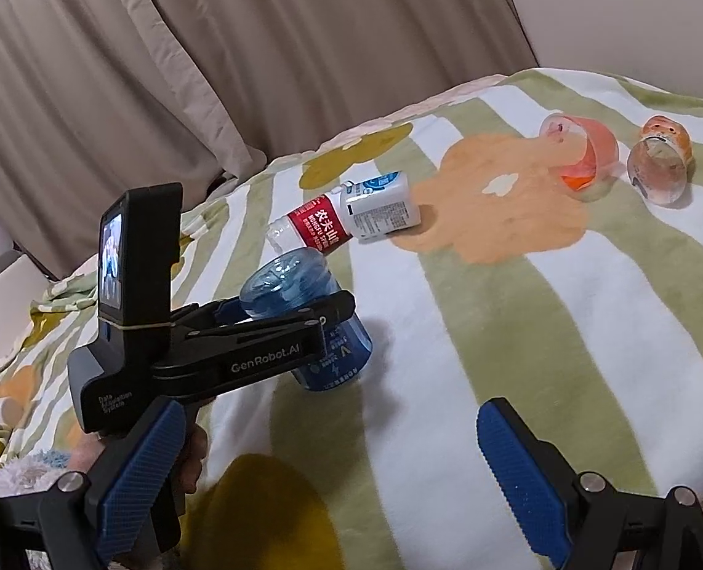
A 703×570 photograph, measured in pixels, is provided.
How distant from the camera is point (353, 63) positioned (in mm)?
1031

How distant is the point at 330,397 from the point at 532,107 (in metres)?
0.482

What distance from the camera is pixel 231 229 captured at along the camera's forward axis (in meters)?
0.745

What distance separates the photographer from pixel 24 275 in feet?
3.753

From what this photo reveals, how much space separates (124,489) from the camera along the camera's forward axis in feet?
0.217

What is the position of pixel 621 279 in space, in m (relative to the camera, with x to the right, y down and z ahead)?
(0.172, -0.005, 0.196)

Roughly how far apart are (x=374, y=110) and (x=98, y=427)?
117.2cm

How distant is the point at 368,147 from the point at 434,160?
198 millimetres

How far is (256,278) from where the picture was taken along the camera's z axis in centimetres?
25.2

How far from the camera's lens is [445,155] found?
49.3cm

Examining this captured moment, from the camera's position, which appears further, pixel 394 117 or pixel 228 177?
pixel 228 177

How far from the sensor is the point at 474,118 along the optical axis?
0.516m

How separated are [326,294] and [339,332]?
29 mm

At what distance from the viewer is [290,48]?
1.010 m

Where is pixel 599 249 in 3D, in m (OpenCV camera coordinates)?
(0.174, -0.026, 0.223)

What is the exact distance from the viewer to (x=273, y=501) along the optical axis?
0.218 metres

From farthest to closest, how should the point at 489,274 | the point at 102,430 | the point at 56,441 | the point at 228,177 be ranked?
the point at 228,177 > the point at 56,441 > the point at 489,274 > the point at 102,430

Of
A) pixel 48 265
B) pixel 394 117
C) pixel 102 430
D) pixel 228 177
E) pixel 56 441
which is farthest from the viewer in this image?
pixel 48 265

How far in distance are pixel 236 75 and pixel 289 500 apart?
119.8cm

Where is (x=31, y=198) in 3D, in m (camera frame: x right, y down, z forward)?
(-1.282, -0.370, 1.091)

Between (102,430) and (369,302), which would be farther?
(369,302)

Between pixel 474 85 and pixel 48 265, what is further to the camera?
pixel 48 265

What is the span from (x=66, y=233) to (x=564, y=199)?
5.213ft
